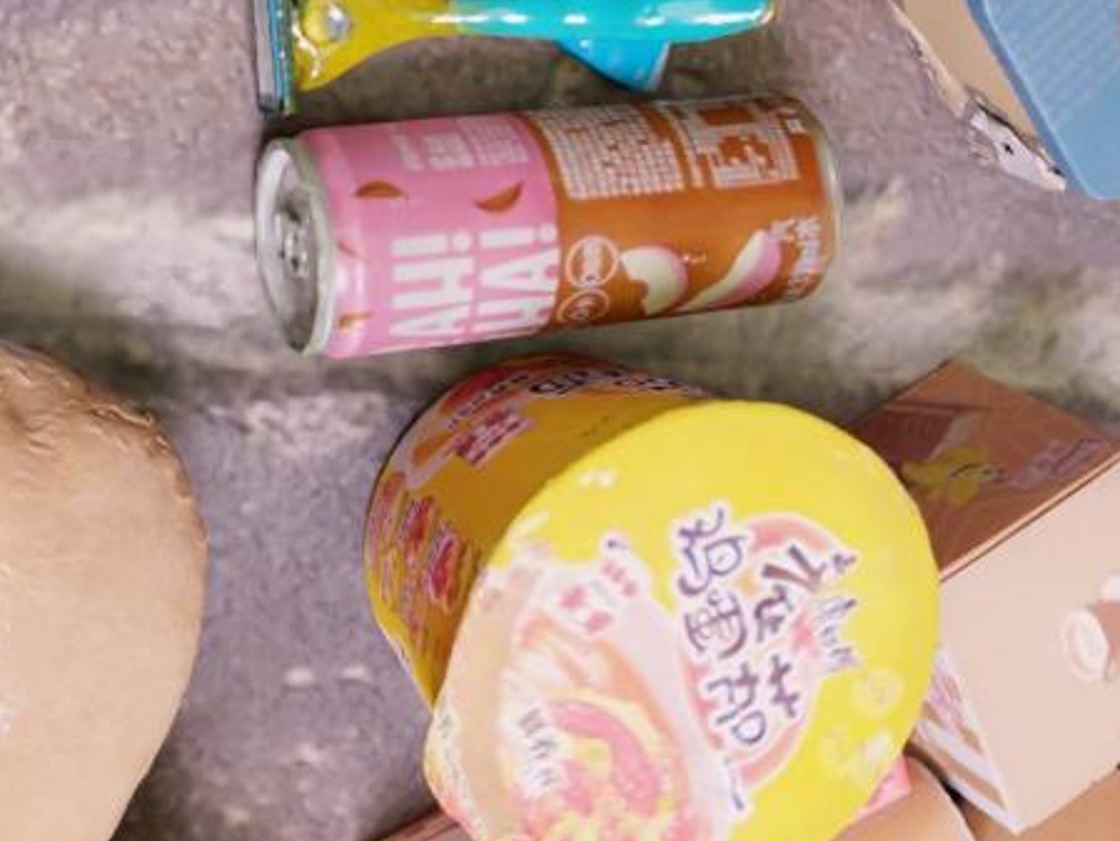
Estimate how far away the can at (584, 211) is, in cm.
59.7
